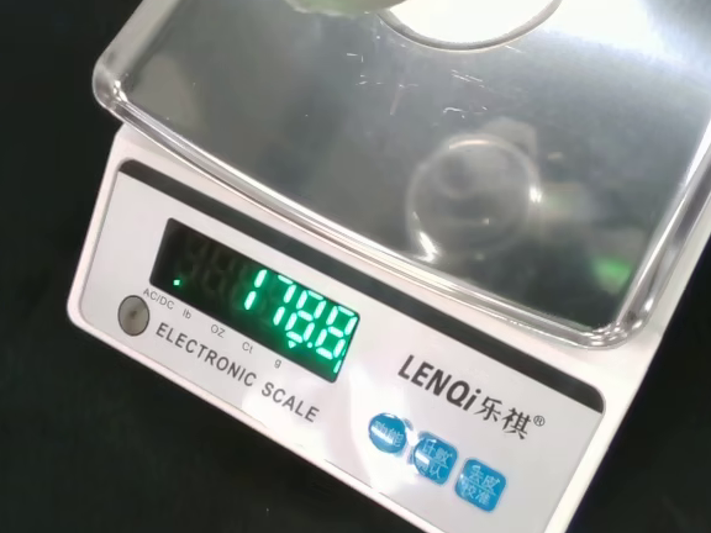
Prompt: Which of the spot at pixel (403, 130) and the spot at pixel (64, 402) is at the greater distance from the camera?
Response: spot at pixel (64, 402)

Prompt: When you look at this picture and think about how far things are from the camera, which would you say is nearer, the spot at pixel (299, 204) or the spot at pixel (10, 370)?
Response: spot at pixel (299, 204)

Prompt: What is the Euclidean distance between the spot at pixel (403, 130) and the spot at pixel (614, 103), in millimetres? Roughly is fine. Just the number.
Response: 62

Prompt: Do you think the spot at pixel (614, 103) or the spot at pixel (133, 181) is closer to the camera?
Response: spot at pixel (614, 103)

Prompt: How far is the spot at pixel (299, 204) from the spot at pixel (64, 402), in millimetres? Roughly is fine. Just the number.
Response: 137

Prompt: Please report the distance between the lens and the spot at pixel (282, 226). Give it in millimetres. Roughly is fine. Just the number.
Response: 246

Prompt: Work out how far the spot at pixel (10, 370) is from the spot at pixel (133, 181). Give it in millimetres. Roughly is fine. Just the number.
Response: 98

